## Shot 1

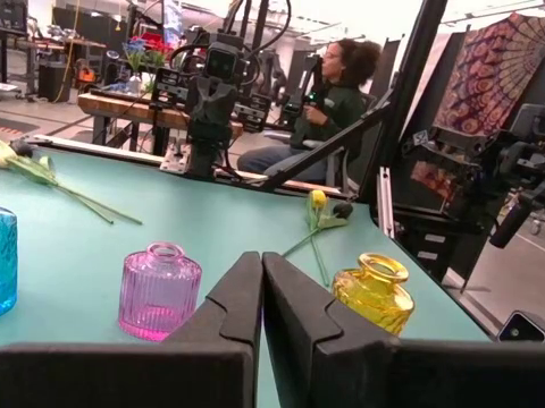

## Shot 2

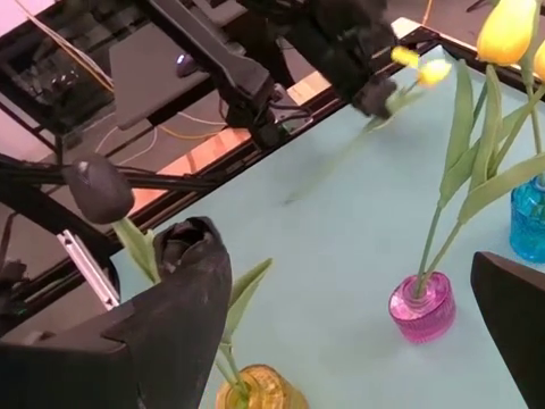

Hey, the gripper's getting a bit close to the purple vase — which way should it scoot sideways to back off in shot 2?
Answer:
Left
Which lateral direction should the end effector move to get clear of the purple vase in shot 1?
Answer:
Right
